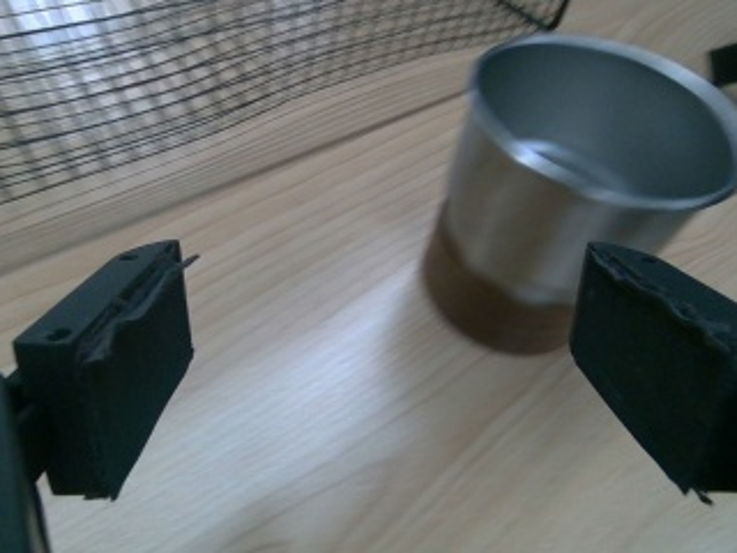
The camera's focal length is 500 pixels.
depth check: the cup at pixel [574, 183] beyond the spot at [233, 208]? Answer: nope
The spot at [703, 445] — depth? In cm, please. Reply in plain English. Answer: The estimated depth of the spot at [703, 445] from the camera is 7.1 centimetres.
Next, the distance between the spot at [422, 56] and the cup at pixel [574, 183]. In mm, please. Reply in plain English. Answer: Between the spot at [422, 56] and the cup at pixel [574, 183], the distance is 217 millimetres.
